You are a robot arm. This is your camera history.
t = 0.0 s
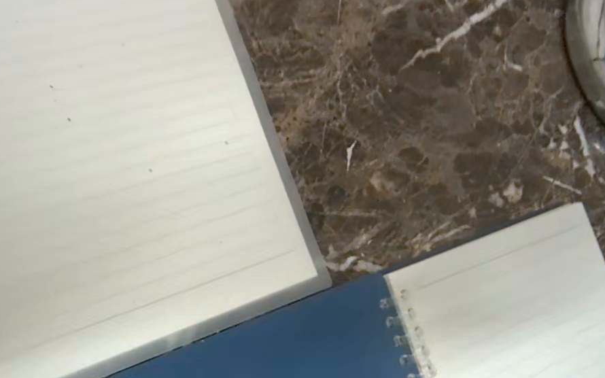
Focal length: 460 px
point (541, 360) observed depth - 279 mm
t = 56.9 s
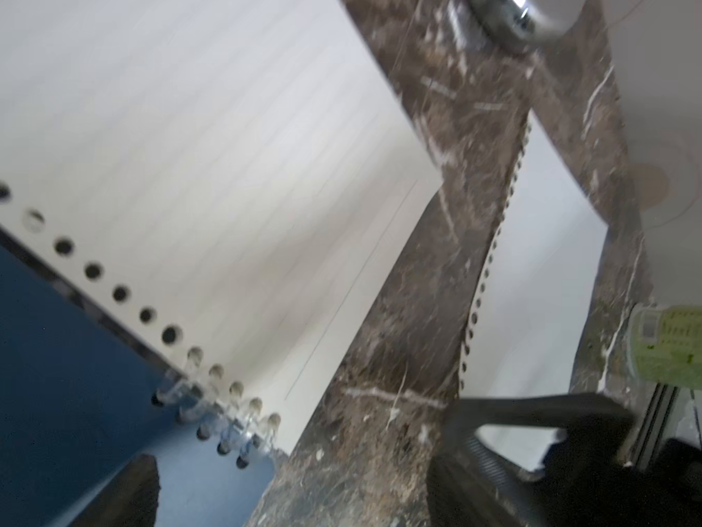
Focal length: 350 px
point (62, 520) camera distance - 86 mm
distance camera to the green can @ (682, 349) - 365 mm
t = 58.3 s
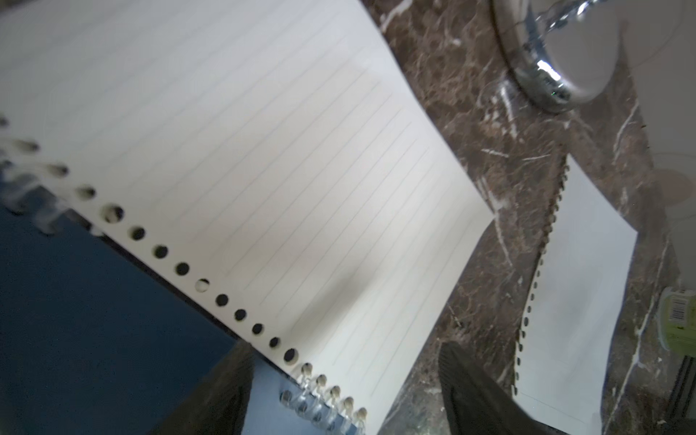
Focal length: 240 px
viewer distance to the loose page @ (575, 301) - 218 mm
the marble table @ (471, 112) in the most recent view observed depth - 171 mm
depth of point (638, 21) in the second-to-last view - 412 mm
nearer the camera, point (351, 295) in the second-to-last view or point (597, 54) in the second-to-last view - point (351, 295) in the second-to-last view
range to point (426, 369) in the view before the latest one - 196 mm
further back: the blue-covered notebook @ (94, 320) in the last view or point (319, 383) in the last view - point (319, 383) in the last view
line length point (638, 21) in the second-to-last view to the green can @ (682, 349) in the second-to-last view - 302 mm
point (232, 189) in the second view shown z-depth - 124 mm
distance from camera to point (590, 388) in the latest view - 225 mm
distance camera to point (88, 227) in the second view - 93 mm
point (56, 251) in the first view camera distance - 189 mm
